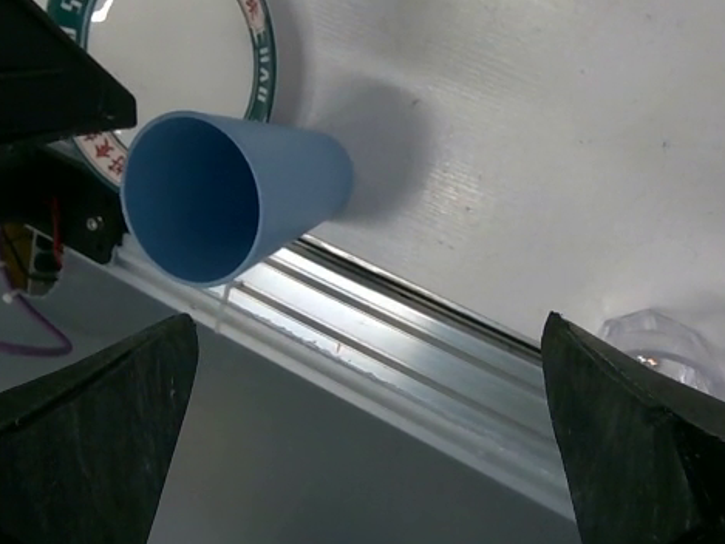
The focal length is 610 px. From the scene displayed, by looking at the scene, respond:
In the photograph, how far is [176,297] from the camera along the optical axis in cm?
48.5

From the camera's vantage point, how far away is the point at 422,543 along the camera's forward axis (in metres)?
0.447

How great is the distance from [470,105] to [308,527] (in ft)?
1.133

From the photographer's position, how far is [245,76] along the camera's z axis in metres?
0.408

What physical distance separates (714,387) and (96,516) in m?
0.328

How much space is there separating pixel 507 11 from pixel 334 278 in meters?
0.204

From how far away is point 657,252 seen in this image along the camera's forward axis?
1.107ft

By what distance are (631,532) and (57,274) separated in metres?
0.535

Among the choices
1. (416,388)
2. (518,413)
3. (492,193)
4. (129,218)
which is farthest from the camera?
(416,388)

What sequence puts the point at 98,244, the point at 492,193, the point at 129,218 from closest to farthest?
the point at 129,218, the point at 492,193, the point at 98,244

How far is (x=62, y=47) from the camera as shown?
0.215 meters

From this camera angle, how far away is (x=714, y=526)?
0.225 ft

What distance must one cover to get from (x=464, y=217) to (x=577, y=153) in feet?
0.254

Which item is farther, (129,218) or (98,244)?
(98,244)

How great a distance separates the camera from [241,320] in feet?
1.527

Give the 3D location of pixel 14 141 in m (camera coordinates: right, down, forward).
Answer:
(-0.118, -0.044, 0.208)

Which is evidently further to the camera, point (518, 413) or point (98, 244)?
point (98, 244)

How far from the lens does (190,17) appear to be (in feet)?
1.363

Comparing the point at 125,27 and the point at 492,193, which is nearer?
the point at 492,193

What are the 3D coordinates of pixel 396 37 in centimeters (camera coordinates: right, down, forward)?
(2.1, -14.4, 36.8)

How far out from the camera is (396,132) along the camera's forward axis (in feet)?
1.257

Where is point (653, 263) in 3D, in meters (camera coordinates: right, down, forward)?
(0.166, -0.005, 0.340)

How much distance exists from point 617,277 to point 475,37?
0.536 ft
